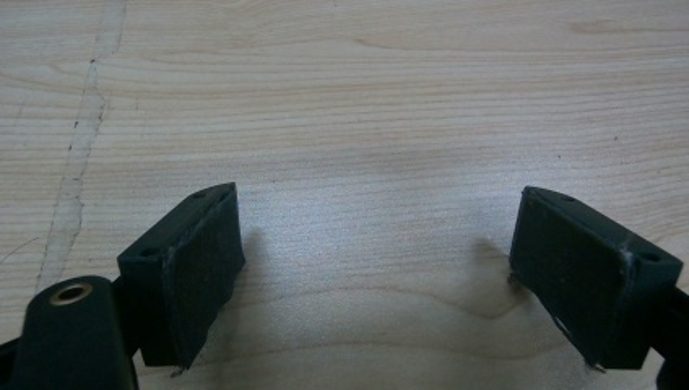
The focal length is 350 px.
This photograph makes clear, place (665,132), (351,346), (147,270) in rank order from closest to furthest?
(147,270)
(351,346)
(665,132)

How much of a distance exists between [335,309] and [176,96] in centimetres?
11.4

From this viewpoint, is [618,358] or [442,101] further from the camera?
[442,101]

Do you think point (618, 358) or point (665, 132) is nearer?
point (618, 358)

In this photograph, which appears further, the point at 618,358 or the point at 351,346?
the point at 351,346

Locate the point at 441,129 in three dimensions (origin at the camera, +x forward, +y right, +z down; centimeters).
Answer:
(15.1, 4.1, -2.8)

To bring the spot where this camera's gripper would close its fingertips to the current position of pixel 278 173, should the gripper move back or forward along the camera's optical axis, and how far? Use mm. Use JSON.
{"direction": "forward", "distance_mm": 28}

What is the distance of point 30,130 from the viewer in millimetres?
147

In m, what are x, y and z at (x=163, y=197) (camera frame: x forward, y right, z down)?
(0.136, -0.070, 0.001)

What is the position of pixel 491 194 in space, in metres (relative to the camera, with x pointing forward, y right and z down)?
(0.140, 0.058, 0.000)

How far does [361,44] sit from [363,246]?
9.9 centimetres

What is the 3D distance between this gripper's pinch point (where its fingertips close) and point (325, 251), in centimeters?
2.7

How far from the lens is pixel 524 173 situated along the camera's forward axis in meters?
0.144

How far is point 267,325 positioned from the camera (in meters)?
0.119

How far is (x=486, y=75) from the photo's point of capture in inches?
6.41

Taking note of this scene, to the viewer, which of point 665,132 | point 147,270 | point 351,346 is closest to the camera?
point 147,270

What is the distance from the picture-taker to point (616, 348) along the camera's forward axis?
2.78 inches

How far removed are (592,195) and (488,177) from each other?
0.042 metres

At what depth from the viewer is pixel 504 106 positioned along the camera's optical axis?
0.513ft

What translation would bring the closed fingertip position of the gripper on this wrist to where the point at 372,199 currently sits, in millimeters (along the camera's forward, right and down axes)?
(24, 1, -6)

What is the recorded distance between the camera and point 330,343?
118 mm

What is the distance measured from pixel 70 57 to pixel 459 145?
0.182 m

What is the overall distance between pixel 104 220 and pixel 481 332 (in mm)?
143

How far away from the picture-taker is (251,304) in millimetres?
122

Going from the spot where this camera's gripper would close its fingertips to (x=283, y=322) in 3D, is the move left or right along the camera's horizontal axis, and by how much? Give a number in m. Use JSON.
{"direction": "left", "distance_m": 0.030}

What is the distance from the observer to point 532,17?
0.178m

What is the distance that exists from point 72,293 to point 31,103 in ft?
0.448
